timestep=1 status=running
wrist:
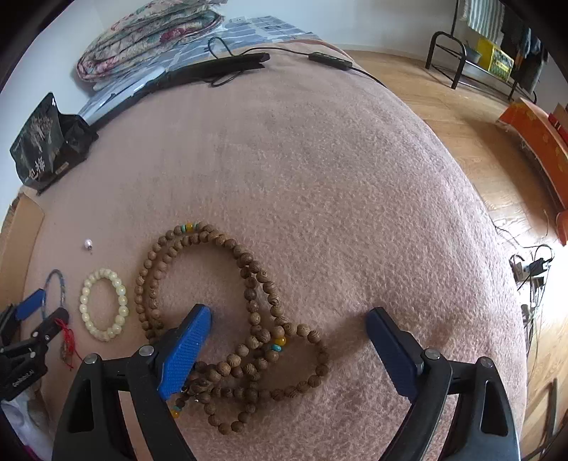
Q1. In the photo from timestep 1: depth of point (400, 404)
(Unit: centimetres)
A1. 8.4

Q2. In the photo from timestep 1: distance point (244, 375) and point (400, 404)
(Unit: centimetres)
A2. 8.9

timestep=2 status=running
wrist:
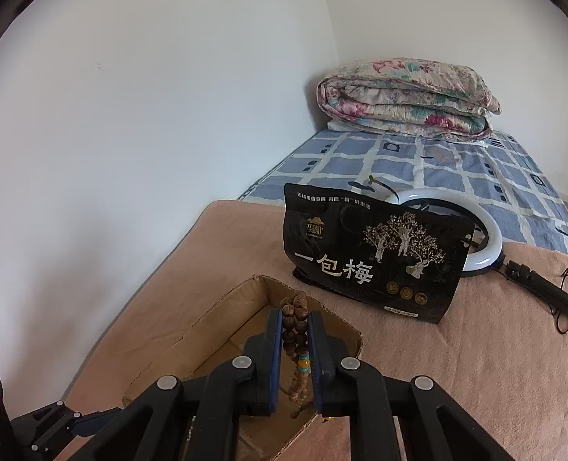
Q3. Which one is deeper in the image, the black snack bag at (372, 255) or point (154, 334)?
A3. point (154, 334)

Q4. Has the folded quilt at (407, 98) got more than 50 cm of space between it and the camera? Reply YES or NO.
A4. YES

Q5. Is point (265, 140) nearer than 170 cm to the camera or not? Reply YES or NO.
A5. YES

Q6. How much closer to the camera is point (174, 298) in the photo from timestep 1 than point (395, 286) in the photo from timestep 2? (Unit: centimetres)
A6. 14.5

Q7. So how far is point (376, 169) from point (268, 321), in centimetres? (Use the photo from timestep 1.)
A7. 12.8

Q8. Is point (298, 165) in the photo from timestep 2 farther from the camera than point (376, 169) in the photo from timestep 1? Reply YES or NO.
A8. YES

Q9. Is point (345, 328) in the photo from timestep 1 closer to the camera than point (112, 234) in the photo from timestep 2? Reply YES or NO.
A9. YES

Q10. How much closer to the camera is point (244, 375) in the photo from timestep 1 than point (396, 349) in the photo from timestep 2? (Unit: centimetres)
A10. 14.9

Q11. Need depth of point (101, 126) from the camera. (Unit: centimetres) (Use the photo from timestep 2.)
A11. 31.3

